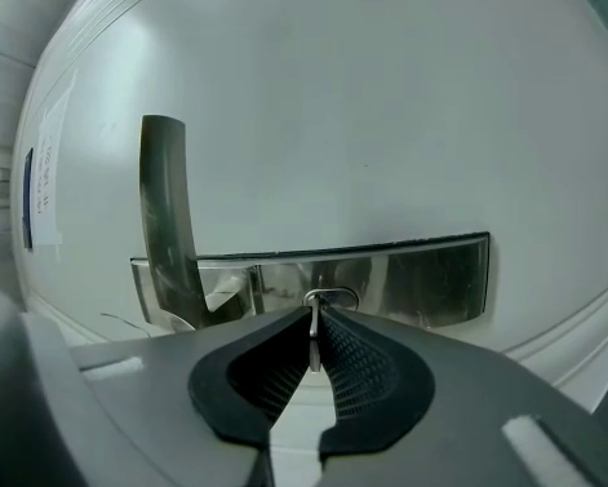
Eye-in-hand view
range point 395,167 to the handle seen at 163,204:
14 centimetres
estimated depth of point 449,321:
13 centimetres
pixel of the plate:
425,278
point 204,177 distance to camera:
14 centimetres
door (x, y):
359,87
